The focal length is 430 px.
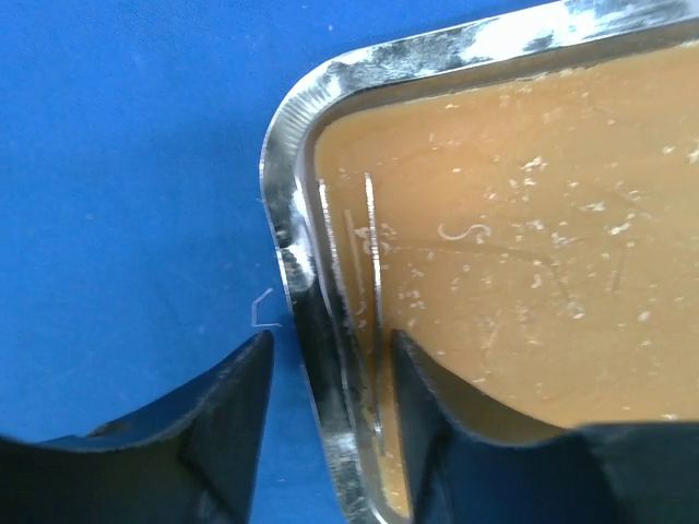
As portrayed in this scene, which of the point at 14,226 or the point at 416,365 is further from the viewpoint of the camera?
the point at 14,226

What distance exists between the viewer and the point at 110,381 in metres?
0.167

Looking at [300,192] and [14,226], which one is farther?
[14,226]

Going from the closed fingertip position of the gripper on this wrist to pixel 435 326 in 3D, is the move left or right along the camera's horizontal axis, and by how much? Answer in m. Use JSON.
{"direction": "right", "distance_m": 0.036}

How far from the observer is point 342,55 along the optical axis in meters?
0.125

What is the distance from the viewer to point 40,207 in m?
0.153

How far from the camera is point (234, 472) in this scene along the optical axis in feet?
0.309

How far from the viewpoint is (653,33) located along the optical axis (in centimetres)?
12.0

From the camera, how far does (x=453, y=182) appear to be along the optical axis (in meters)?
0.139

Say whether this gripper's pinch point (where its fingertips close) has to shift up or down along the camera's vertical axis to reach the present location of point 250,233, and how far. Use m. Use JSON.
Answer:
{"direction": "up", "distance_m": 0.036}

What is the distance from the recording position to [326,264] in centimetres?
14.3

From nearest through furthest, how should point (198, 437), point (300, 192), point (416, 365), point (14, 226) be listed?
point (198, 437) < point (416, 365) < point (300, 192) < point (14, 226)

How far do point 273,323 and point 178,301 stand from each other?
36 mm

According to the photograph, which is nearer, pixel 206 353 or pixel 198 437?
pixel 198 437

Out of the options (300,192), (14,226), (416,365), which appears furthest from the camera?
(14,226)

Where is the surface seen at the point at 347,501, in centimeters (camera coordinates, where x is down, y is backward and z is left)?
(8.9, -16.0, 0.3)

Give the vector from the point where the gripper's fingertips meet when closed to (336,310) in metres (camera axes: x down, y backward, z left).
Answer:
(-0.009, 0.002, -0.001)

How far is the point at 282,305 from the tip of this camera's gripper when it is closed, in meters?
0.022

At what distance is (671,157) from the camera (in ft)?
0.436

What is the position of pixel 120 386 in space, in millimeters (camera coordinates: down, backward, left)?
(48, -167, 93)

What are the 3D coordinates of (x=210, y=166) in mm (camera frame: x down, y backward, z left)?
(-34, -145, 50)

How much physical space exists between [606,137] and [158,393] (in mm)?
184

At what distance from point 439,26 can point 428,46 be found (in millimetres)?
14

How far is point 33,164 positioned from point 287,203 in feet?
0.314

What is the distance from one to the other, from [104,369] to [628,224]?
0.198 metres

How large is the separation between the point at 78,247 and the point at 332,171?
9.9 cm

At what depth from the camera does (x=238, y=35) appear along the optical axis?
13.6cm
